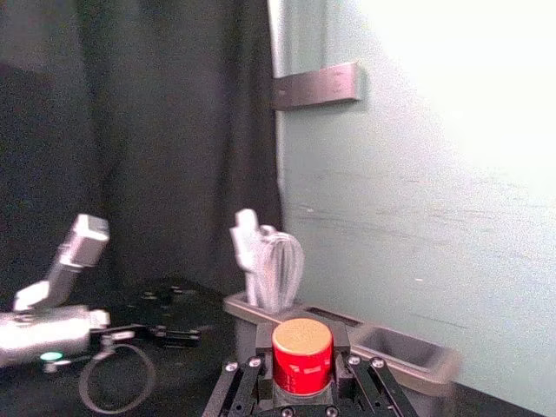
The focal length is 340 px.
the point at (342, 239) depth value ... 92.8 centimeters
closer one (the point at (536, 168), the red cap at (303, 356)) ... the red cap at (303, 356)
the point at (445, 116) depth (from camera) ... 72.8 centimeters
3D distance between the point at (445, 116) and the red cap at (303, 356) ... 73.4 centimeters
